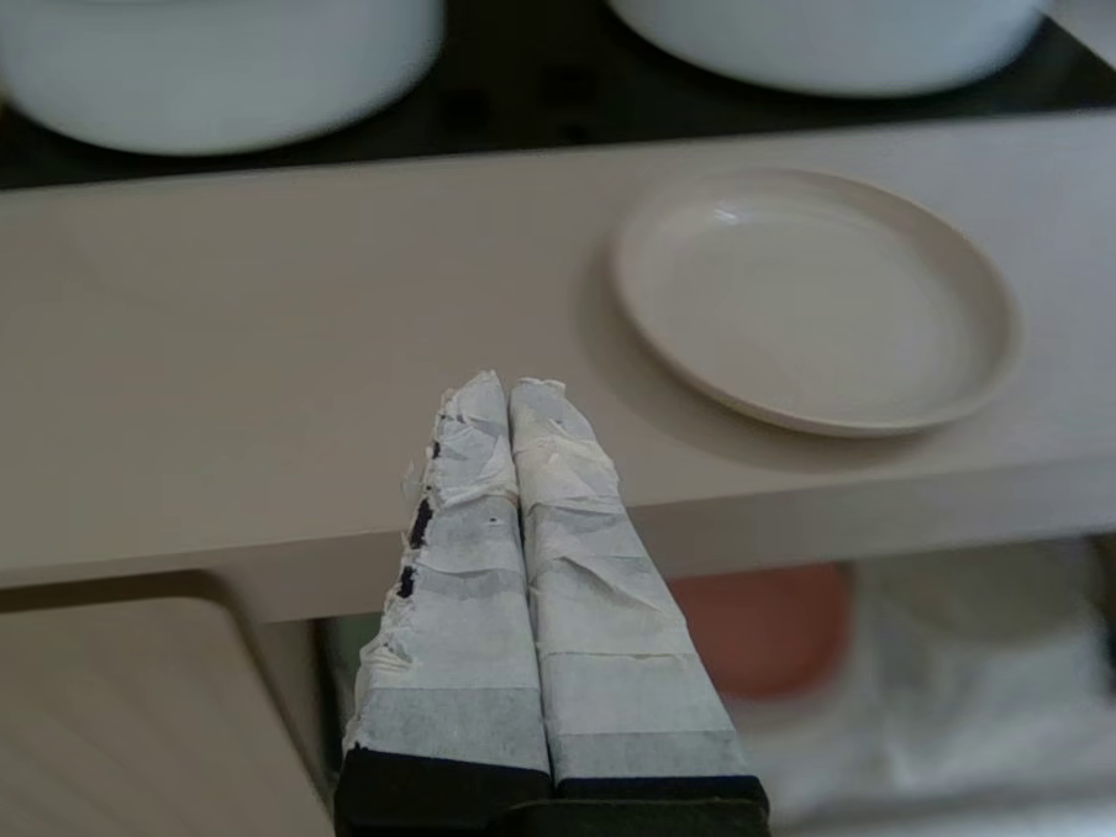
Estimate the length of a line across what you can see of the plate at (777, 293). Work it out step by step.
Actual span ≈ 20.1 cm
Opposite edges: (611, 252), (1017, 354)
Span in the image = √((1017 - 611)² + (354 - 252)²) = 419 px
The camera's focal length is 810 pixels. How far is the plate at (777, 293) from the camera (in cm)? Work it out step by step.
Distance = focal length · actual span / span in the image = 810 · 20.1 / 419 = 38.9 cm
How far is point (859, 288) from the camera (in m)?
0.426
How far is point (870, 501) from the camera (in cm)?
36.5
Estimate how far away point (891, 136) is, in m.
0.510
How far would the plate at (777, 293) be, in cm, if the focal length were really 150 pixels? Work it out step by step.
Distance = focal length · actual span / span in the image = 150 · 20.1 / 419 = 7.2 cm
